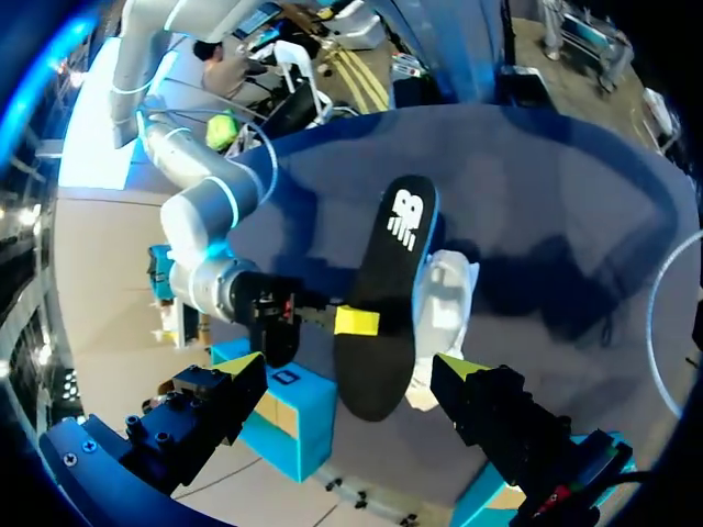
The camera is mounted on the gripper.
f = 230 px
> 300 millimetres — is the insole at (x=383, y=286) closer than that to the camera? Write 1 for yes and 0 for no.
1
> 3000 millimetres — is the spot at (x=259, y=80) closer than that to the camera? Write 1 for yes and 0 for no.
1
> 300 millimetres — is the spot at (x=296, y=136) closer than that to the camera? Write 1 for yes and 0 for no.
0
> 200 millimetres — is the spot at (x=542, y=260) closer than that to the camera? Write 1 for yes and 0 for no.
0
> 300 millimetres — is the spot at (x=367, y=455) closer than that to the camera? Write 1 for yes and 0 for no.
0
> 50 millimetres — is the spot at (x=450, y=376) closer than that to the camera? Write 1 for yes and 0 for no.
0
